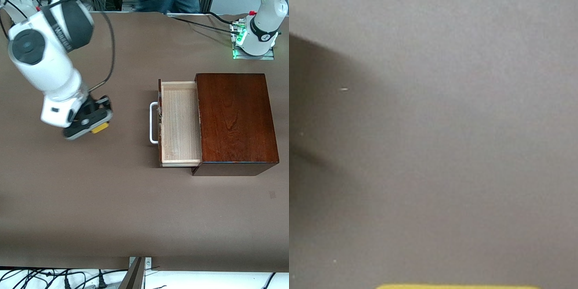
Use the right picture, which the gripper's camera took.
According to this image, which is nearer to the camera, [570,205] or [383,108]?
[570,205]

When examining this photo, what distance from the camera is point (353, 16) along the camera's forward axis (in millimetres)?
473

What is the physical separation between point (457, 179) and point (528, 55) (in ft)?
0.386

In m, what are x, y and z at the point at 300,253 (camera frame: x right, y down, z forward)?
(-0.118, 0.098, 0.496)

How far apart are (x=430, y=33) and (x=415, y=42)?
0.58 inches

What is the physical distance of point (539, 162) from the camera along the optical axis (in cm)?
42.9

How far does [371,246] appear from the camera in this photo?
476 mm

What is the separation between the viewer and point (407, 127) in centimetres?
46.2

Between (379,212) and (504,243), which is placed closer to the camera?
(504,243)

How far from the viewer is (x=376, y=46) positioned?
46.7 centimetres

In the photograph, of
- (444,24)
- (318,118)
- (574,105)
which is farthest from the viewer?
(318,118)

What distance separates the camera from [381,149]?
47.0cm

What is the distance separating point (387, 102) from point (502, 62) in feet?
0.343

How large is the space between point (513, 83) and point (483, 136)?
50mm

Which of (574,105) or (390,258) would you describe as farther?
(390,258)

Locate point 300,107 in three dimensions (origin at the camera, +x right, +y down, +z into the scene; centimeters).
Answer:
(-11.6, -3.3, 49.0)

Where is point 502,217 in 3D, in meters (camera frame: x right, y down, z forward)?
(0.058, 0.061, 0.440)

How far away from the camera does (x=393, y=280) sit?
1.545 ft

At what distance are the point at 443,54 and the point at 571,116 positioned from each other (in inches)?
4.68

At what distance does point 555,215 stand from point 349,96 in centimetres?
20.4

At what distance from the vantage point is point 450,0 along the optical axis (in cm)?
44.7

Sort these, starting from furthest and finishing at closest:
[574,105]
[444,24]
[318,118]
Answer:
[318,118], [444,24], [574,105]

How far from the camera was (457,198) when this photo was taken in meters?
0.451
